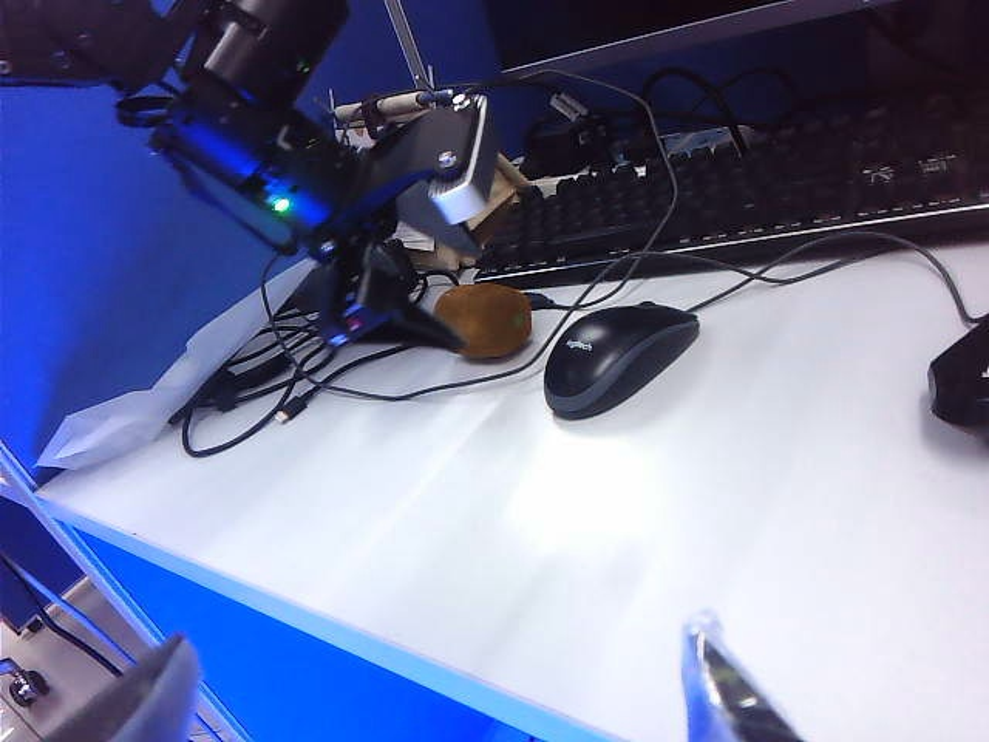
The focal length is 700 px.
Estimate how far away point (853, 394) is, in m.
0.349
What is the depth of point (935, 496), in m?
0.285
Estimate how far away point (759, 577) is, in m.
0.281
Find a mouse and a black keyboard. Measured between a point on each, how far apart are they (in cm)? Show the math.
Mouse: at (615, 348), depth: about 39.8 cm
Black keyboard: at (901, 169), depth: about 45.5 cm
Gap in the image plane: about 22.5 cm
Depth gap = 45.5 - 39.8 = 5.7 cm
Distance = sqrt(gap in the image plane^2 + depth gap^2) = sqrt(22.5^2 + 5.7^2) = 23.2 cm
